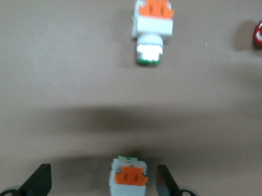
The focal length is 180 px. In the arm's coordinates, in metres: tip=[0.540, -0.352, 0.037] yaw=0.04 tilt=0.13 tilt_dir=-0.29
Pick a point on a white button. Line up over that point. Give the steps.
White button: pixel (127, 183)
Spot straight below the gripper: (101, 149)
Offset right in the picture ≈ 0.025 m
Offset up in the picture ≈ -0.029 m
Picture right, in the arm's axes = (cos(yaw), sin(yaw)) = (cos(0.04), sin(0.04)) = (0.999, 0.040)
Picture up, in the arm's axes = (-sin(yaw), cos(yaw)) = (-0.040, 0.999)
Move = offset right · picture right + offset up · picture up = 0.025 · (0.999, 0.040) + (-0.029) · (-0.040, 0.999) = (0.026, -0.028) m
New position = tip + move = (0.540, -0.352) + (0.026, -0.028) = (0.566, -0.380) m
Distance to move = √(0.026² + (-0.028)²) = 0.038 m
Lined up to begin with (within 0.02 m)? 0.038 ≥ 0.02, so no
